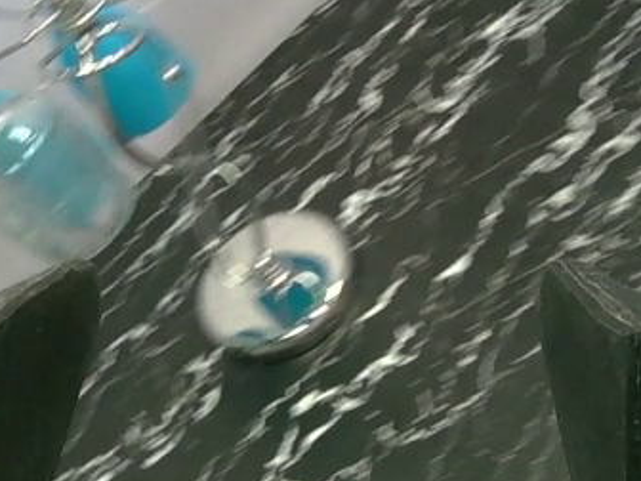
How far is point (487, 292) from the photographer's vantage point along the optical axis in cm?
59.5

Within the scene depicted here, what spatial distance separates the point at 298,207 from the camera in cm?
72.6

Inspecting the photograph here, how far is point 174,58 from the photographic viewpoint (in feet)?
1.896

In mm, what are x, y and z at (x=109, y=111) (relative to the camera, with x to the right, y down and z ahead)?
(-157, -96, 562)

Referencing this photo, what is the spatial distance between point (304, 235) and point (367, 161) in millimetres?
110

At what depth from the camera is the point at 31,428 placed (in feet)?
0.396

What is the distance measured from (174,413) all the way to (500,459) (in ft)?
0.901

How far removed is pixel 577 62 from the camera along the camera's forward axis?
701mm

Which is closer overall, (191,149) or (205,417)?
(205,417)

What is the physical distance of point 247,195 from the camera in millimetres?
762

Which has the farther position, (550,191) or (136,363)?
(136,363)

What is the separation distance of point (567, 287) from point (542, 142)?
0.560 m

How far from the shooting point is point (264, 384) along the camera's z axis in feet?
2.051

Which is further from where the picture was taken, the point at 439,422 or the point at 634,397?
the point at 439,422

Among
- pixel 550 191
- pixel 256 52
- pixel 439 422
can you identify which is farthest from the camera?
pixel 256 52

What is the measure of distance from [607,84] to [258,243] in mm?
351

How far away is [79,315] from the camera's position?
14.1 centimetres

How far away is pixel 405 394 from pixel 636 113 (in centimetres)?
31.8

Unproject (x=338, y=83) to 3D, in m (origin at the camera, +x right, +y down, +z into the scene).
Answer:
(0.020, -0.172, 0.812)

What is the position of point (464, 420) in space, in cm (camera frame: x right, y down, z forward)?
(10.4, 12.8, 54.2)

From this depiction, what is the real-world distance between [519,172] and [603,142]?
7.6 centimetres

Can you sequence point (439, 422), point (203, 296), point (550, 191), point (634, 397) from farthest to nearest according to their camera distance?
point (203, 296) → point (550, 191) → point (439, 422) → point (634, 397)

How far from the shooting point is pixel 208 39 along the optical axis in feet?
2.832
